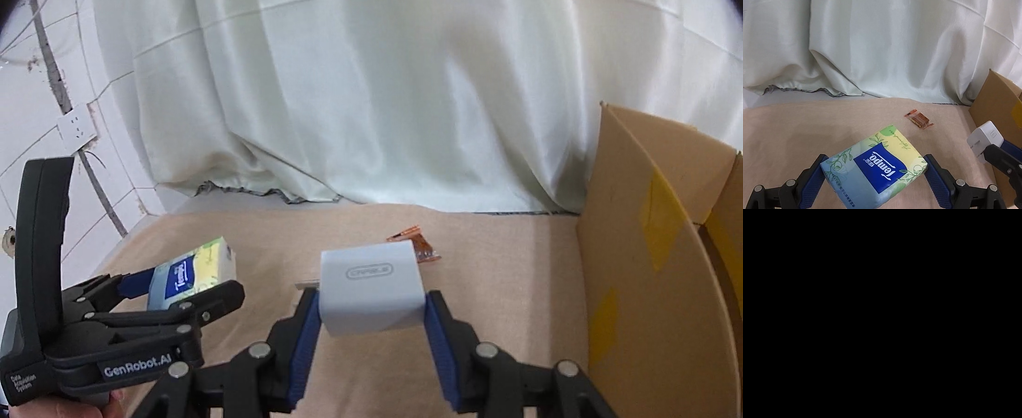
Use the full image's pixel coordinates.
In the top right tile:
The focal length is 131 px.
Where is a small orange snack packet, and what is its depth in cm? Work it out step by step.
Location: (919, 118)
Edges: (909, 111), (928, 126)
Size in pixels = √((928 - 909)² + (126 - 111)²) = 24 px
Physical size ≈ 5.9 cm
Depth = focal length · physical size / size in pixels = 131 · 5.9 / 24 = 32.2 cm
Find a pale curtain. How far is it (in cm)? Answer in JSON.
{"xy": [873, 45], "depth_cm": 27.5}
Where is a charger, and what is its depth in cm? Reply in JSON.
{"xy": [985, 141], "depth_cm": 10.1}
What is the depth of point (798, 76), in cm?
31.4
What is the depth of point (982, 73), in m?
0.31
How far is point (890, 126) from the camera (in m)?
0.12
